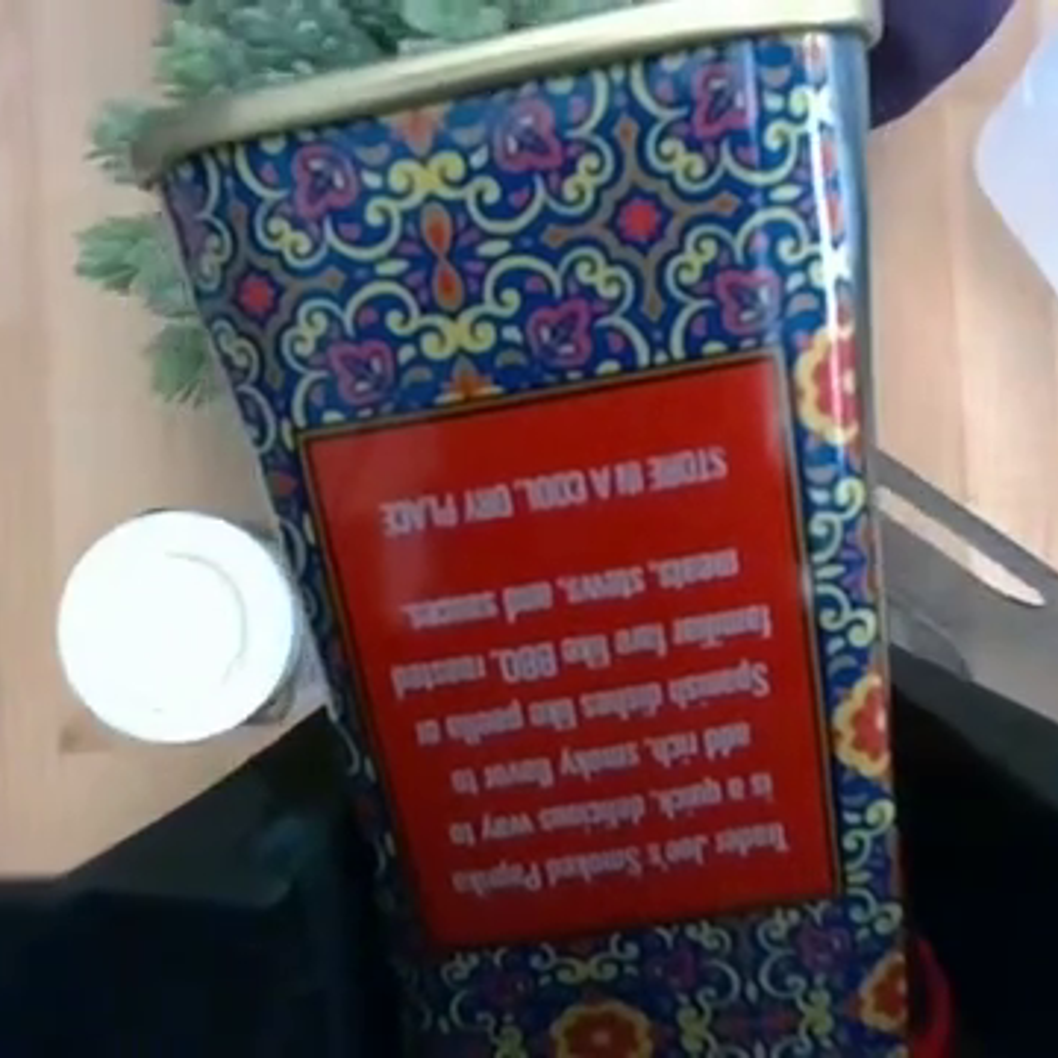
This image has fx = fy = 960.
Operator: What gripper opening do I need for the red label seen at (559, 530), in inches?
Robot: 1.2 in
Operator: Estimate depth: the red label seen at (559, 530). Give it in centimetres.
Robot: 6.1 cm
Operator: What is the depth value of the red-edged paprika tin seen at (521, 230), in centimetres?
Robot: 5.6 cm
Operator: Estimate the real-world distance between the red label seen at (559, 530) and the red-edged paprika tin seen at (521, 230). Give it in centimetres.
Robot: 1.8 cm
